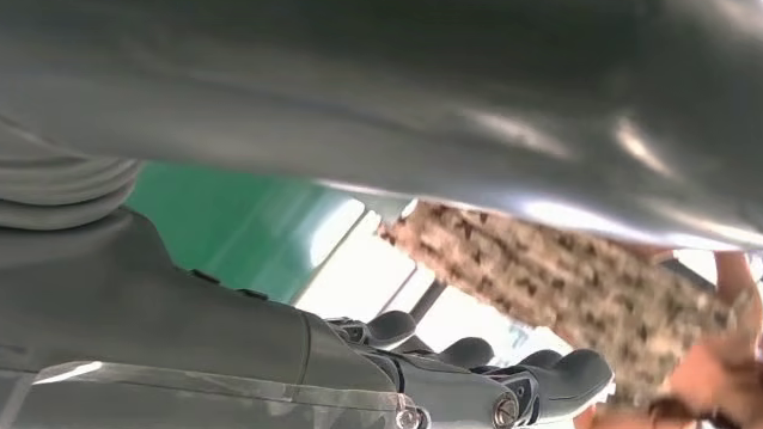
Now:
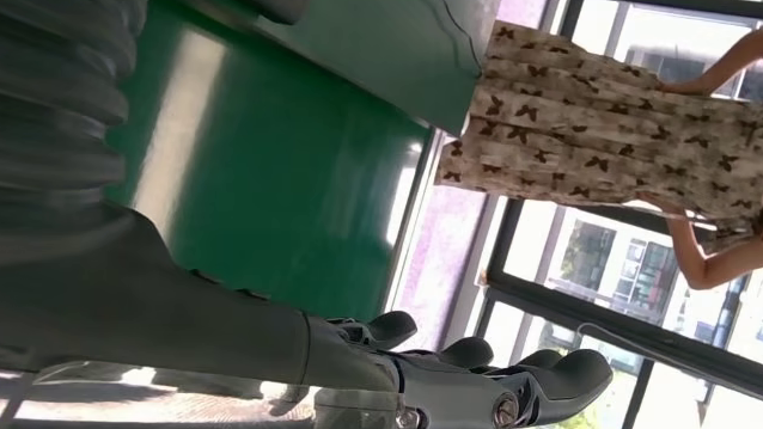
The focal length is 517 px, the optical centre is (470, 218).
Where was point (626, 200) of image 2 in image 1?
[541, 327]
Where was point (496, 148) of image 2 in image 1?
[439, 232]
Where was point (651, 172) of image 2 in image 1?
[573, 313]
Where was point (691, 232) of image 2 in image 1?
hidden
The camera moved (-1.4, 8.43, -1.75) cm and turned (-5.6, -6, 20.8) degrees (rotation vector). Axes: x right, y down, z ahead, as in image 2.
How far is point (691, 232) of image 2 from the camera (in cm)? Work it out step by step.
Same point in image 1: hidden, so can't triangulate
Estimated depth ≈ 114.7 cm
